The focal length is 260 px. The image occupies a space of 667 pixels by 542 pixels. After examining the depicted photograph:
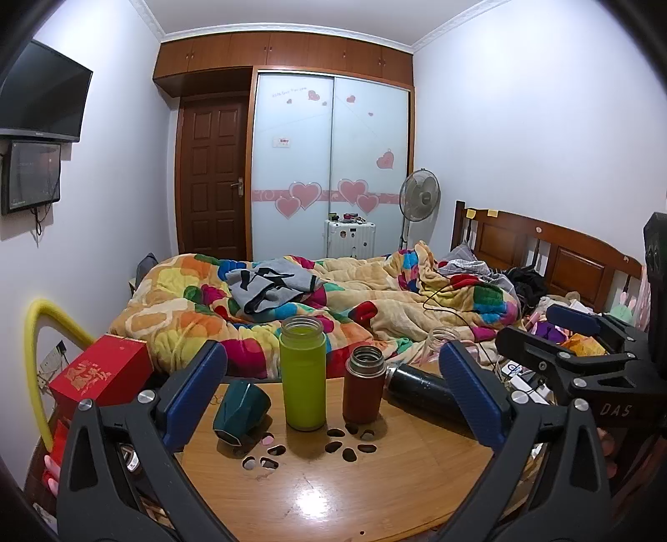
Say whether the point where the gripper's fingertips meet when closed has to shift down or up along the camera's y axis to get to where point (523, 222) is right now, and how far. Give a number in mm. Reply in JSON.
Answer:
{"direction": "up", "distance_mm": 297}

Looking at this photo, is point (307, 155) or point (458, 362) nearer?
point (458, 362)

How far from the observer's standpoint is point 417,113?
2.09 m

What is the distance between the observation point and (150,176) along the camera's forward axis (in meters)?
1.85

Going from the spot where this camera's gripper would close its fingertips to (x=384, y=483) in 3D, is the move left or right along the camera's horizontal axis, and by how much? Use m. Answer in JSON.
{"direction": "right", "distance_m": 0.066}

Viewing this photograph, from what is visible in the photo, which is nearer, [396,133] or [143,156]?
[143,156]

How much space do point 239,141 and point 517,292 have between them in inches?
108.79

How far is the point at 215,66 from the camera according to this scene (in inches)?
60.94

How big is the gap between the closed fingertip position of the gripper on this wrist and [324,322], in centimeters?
60.2

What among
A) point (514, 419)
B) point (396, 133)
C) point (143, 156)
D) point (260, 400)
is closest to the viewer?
point (514, 419)

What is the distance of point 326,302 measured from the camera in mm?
915

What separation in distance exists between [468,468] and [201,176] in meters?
3.00

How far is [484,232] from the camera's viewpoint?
145.5 cm

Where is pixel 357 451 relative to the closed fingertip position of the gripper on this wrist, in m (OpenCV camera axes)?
(0.034, 0.226, 0.168)

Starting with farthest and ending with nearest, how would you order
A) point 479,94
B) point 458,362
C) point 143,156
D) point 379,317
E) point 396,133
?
point 396,133, point 143,156, point 479,94, point 379,317, point 458,362

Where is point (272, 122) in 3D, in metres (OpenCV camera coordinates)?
(-0.534, -1.273, 1.919)

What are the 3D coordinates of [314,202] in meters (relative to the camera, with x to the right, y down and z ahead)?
(-0.177, -0.594, 2.228)

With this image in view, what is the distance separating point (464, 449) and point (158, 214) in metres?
2.84

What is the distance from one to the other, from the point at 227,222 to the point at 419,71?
2.59 metres

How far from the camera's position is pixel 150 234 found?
1946 mm

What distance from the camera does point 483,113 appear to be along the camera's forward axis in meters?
1.30

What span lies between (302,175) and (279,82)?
92.9 centimetres

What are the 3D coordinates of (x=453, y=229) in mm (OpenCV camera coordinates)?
(903, -302, 1771)

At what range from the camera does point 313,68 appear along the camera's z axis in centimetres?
176.8

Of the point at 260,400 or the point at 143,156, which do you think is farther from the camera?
the point at 143,156

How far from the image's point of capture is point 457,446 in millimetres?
288

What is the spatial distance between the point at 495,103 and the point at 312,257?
78.69 inches
